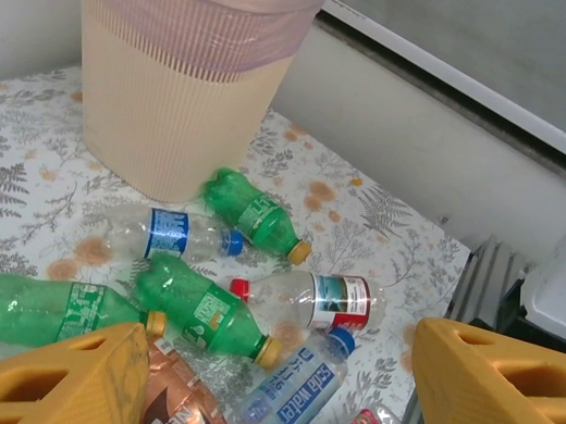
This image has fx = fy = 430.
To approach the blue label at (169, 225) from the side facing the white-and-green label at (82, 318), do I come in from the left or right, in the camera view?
Left

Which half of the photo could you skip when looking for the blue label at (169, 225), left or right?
Right

